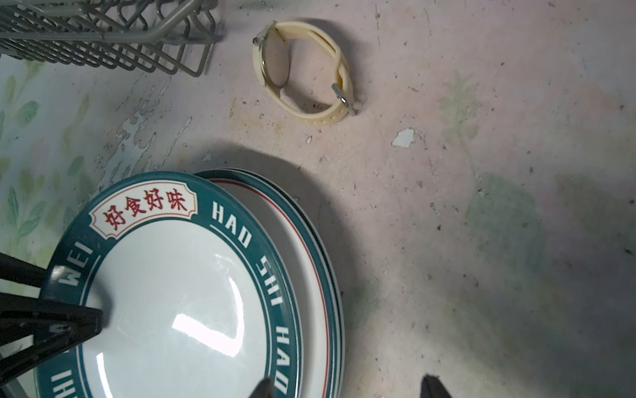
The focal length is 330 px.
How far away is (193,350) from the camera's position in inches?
7.92

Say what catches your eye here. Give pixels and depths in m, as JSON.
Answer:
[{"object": "top round plate", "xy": [171, 316], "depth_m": 0.208}]

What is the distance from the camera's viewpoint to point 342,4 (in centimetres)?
20.6

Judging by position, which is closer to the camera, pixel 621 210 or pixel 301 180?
pixel 621 210

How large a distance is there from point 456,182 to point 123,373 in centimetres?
23.0

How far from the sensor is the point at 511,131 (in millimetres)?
149

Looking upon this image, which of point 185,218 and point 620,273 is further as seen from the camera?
point 185,218

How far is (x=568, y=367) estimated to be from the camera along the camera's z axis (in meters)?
0.126

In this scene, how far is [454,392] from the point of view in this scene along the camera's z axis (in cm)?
14.5

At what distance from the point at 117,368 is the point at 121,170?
5.97 inches

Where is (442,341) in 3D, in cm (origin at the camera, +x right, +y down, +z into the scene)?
(5.9, 6.3, 15.1)

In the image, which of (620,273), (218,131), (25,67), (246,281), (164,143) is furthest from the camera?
(25,67)

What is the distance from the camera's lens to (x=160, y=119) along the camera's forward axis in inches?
10.96

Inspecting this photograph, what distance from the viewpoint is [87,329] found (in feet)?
0.694

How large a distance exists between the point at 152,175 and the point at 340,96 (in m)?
0.113

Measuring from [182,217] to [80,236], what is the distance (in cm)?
7.2

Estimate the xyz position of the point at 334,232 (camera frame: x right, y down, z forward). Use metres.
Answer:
(0.010, 0.018, 0.186)

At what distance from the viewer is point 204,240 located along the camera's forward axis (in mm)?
193
